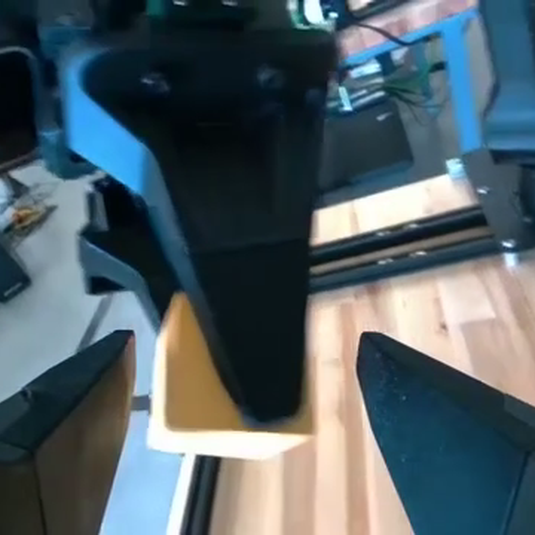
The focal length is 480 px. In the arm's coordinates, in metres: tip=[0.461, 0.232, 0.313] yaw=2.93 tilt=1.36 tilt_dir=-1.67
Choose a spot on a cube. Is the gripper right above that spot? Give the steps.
Cube: at (180, 404)
Going straight down, the gripper lands at: (255, 355)
Gap right in the image ≈ -0.012 m
Gap up in the image ≈ -0.019 m
Image right, in the arm's axes = (cos(yaw), sin(yaw)) = (cos(2.93), sin(2.93)) = (-0.978, 0.210)
Image up, in the arm's axes = (-sin(yaw), cos(yaw)) = (-0.210, -0.978)
Move = gap right * image right + gap up * image up = -0.012 * (-0.978, 0.210) + (-0.019) * (-0.210, -0.978) = (0.016, 0.016) m
Goal = tip + move = (0.461, 0.232) + (0.016, 0.016) = (0.477, 0.248) m
Distance to move = sqrt(0.016^2 + 0.016^2) = 0.023 m
Lined up (within 0.02 m)? 0.023 >= 0.02, so no
